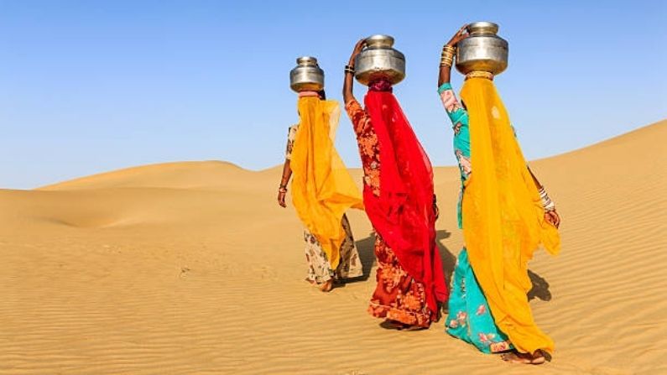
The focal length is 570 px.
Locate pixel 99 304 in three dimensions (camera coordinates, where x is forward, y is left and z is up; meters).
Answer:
(6.69, 2.73, -1.37)

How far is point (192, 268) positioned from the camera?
31.8 ft

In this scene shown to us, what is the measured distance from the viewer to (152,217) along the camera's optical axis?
19.0 meters

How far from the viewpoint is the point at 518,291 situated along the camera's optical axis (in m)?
4.43

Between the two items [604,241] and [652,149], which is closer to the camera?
[604,241]

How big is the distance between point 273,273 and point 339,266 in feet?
6.43

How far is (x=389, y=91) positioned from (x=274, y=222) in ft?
35.5

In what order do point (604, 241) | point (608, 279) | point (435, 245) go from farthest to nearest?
point (604, 241) → point (608, 279) → point (435, 245)

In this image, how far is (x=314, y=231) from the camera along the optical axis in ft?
23.5

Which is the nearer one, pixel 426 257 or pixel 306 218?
pixel 426 257

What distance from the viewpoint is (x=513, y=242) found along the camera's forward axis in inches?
178

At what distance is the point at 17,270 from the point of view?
8.86 meters

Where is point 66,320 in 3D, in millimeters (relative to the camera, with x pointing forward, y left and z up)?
(5910, 2748, -1374)

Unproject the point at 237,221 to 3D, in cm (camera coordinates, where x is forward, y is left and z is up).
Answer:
(1742, 293, -102)

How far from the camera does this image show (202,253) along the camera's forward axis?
37.6ft

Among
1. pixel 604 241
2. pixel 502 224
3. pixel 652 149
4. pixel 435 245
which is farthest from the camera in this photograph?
pixel 652 149

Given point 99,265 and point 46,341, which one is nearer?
point 46,341

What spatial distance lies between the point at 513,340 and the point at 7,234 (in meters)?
12.1

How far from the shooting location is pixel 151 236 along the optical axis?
1370 cm

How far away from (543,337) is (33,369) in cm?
383

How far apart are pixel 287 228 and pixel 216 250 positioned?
301cm

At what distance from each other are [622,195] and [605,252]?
344cm

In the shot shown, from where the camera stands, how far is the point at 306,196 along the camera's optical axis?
7270 millimetres
